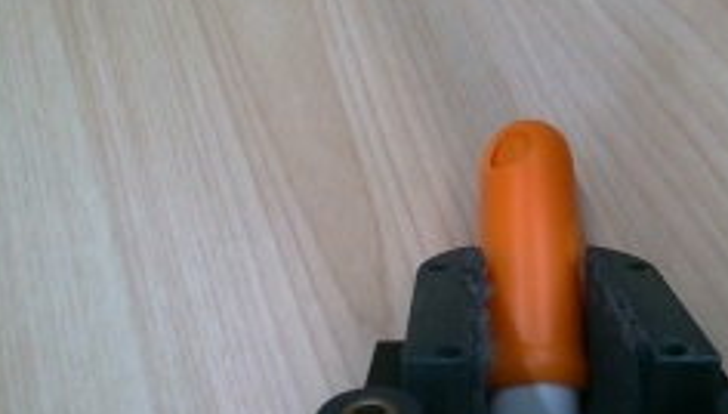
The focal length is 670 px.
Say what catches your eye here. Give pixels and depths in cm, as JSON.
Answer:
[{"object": "orange-capped marker", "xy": [529, 233], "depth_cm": 9.0}]

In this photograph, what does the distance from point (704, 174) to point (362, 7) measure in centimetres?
8.0

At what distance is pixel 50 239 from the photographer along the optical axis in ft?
0.434

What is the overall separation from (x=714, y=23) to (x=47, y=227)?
5.45 inches

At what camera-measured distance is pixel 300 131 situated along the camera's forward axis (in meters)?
0.137

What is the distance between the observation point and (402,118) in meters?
0.135

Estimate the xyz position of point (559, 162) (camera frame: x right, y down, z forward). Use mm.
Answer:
(29, -7, 97)

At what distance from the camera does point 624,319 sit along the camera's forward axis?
0.072 m

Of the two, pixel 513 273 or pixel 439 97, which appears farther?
pixel 439 97

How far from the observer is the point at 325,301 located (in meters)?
0.118

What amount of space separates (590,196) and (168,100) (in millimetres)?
86

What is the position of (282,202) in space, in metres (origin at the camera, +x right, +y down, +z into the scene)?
(-0.015, -0.001, 0.129)

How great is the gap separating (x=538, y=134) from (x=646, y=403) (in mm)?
46

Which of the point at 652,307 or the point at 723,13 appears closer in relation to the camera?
the point at 652,307

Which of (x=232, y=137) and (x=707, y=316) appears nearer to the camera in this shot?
(x=707, y=316)

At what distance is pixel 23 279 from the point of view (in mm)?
129

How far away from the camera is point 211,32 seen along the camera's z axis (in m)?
0.152

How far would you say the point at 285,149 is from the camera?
0.443 feet
